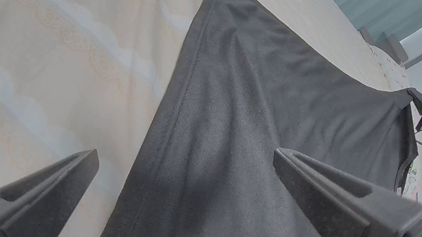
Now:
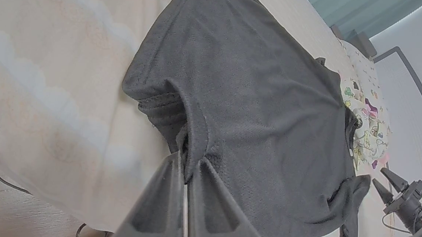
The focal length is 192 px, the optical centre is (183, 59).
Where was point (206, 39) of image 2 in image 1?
[224, 142]
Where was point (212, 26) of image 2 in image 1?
[233, 114]
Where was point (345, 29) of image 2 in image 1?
[374, 32]
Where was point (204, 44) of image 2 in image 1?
[221, 154]
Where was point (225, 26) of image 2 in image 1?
[252, 103]
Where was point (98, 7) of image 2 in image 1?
[59, 134]
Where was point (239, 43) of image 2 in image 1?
[269, 125]
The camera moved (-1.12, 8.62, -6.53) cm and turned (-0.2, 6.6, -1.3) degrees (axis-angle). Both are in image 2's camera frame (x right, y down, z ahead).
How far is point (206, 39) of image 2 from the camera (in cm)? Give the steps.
Match in image 1: (224, 142)
Lens distortion: too large to triangulate
Depth by eye: about 20.8 cm
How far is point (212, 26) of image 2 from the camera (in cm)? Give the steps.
Match in image 1: (233, 114)
Lens distortion: small
Without the rotation = (233, 114) rotated by (0.2, -6.6, 1.3) degrees = (209, 113)
Shift in y = 113 - 26 = 87 px
Pixels from centre = 113 - 59 = 54 px
Depth = (focal length * move down - pixels from centre * move ahead) / shift = (192 * 8.62 - 54 * (-6.53)) / 87 = (1655.04 - (-352.62)) / 87 = 2007.66 / 87 = 23.1 cm
